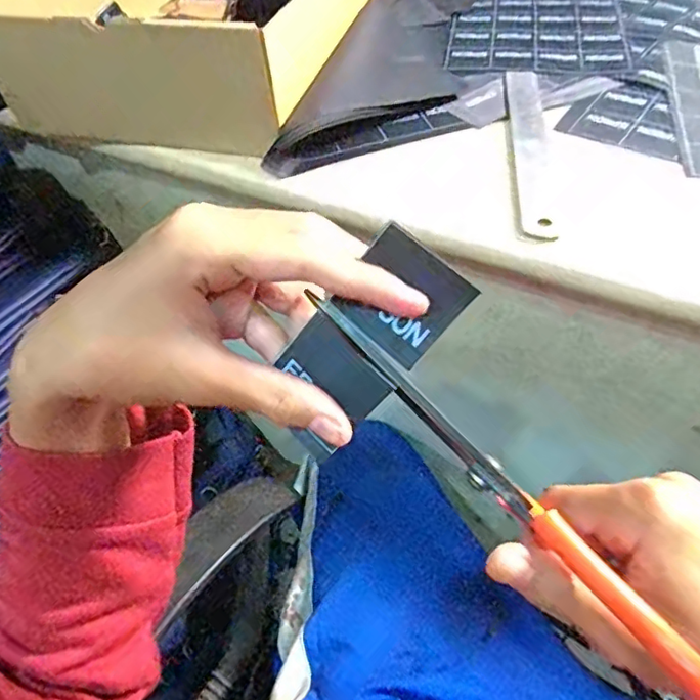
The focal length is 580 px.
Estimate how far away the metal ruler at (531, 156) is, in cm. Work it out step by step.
Edge pixels: (521, 71), (539, 241)
True size ≈ 13.2 cm
Size in pixels = √((539 - 521)² + (241 - 71)²) = 171 px
Distance from the camera = focal length · true size / size in pixels = 580 · 13.2 / 171 = 44.8 cm
